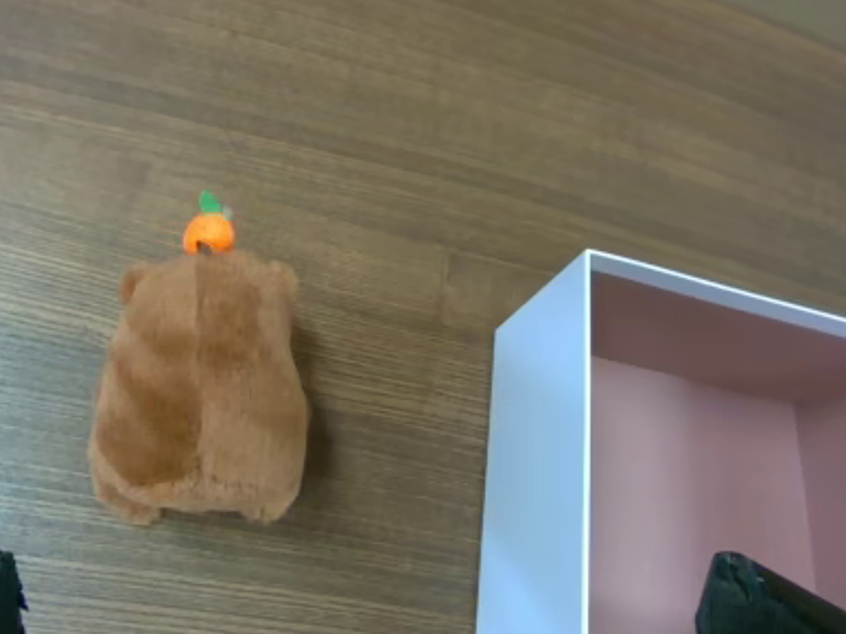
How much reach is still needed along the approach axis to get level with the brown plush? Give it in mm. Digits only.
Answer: 127
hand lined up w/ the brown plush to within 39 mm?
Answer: No.
